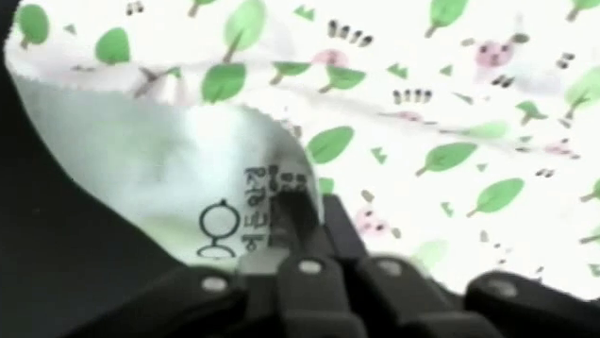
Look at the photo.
[request] Check whether pixel (318, 250) lies at a greater depth than pixel (452, 2).
[reply] No.
[request] depth from camera for pixel (454, 190)
[reply] It's roughly 27.9 cm from the lens.
[request] What's the distance from my viewpoint to pixel (169, 322)?
[reply] Estimated at 10.6 cm.
